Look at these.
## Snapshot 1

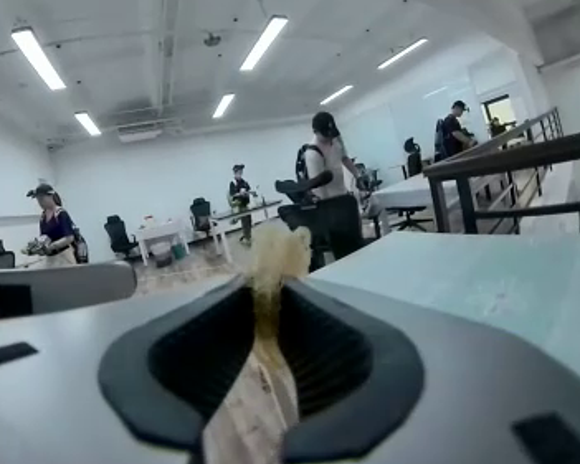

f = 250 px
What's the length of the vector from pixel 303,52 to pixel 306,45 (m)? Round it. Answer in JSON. {"answer_m": 0.2}
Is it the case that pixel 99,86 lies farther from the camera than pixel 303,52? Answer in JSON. {"answer": false}
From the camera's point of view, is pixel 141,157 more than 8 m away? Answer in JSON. {"answer": false}
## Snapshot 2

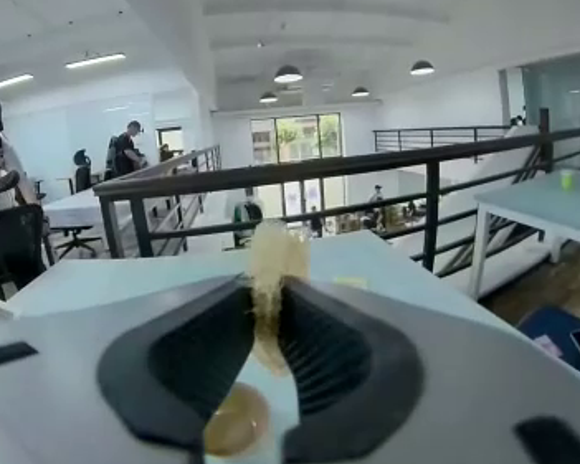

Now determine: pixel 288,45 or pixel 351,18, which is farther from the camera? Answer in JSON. {"answer": "pixel 288,45"}
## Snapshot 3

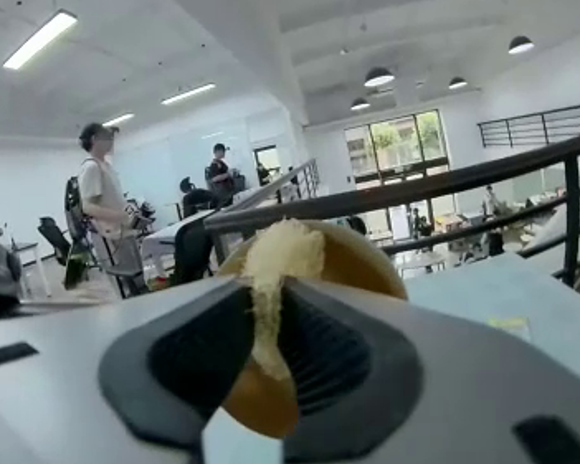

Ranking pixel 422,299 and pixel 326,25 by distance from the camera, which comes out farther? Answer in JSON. {"answer": "pixel 326,25"}
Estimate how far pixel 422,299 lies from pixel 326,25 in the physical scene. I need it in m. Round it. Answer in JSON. {"answer_m": 4.8}
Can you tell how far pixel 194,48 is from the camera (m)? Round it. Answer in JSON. {"answer_m": 3.3}
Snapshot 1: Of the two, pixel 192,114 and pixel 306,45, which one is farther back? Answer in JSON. {"answer": "pixel 192,114"}
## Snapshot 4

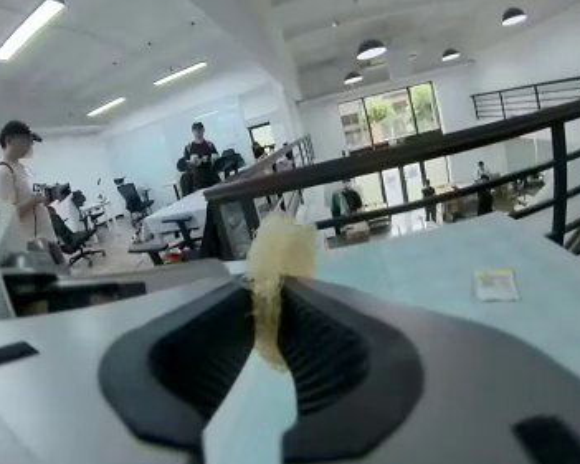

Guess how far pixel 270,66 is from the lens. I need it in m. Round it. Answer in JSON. {"answer_m": 2.9}
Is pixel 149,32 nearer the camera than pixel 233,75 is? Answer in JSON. {"answer": true}
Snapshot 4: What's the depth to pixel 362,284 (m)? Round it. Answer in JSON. {"answer_m": 0.6}
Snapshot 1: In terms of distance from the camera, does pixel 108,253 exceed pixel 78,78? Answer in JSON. {"answer": true}
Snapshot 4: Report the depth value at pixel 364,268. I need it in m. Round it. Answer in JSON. {"answer_m": 0.7}
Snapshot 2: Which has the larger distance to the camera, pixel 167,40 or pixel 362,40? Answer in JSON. {"answer": "pixel 362,40"}
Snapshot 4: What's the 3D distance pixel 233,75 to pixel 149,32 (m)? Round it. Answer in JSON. {"answer_m": 2.0}
